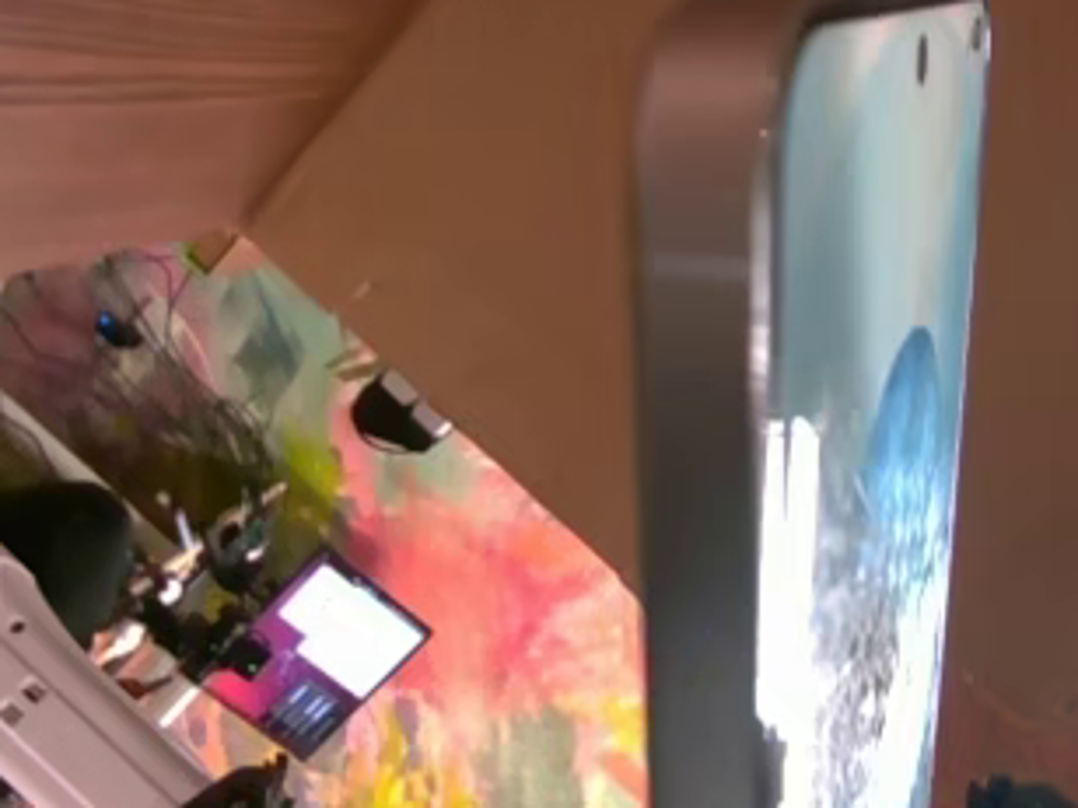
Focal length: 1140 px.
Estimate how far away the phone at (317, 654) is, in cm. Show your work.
True span ≈ 38.7 cm
Opposite edges: (255, 724), (377, 589)
Span in pixels = √((377 − 255)² + (724 − 589)²) = 182 px
Depth = focal length × true span / span in pixels = 1140 × 38.7 / 182 = 242.4 cm
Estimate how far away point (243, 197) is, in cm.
90.0
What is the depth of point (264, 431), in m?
2.556
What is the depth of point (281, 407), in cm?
253.6
